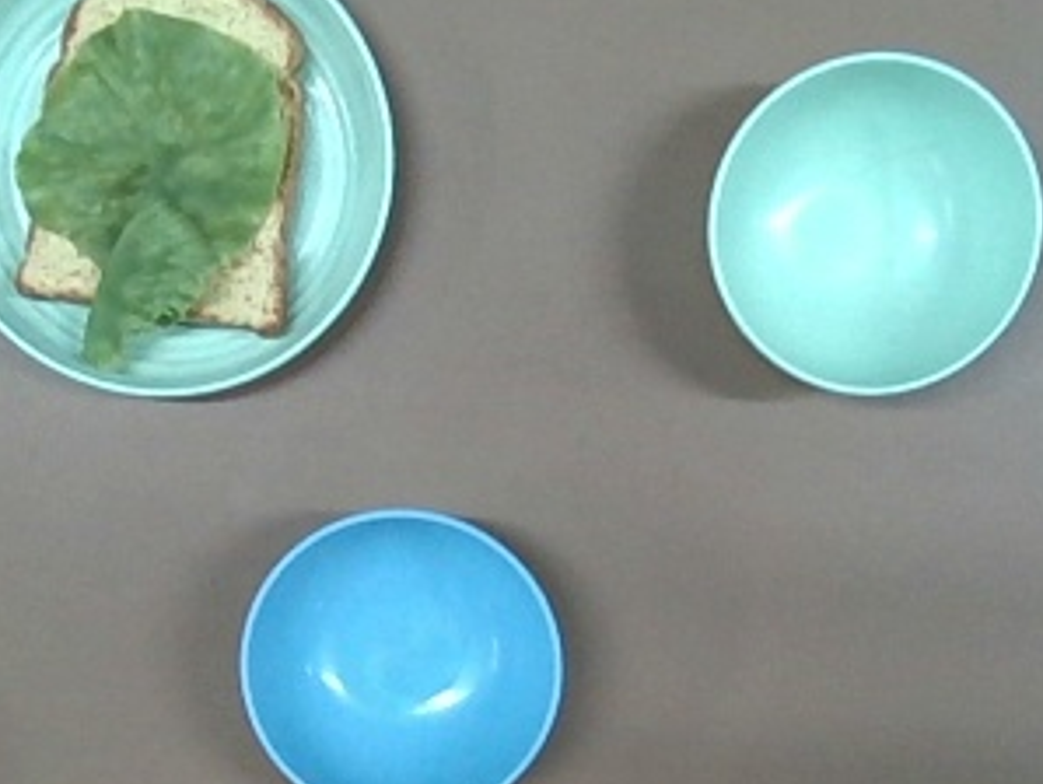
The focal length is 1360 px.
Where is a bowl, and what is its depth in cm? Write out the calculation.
Location: (873, 218)
Endpoints: (875, 54), (875, 393)
Apparent span = 393 − 54 = 339 px
Physical span ≈ 13.7 cm
Depth = focal length × physical span ÷ apparent span = 1360 × 13.7 ÷ 339 = 55.0 cm
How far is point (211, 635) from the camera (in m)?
0.63
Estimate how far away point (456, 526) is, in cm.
57.5
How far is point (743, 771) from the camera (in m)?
0.63
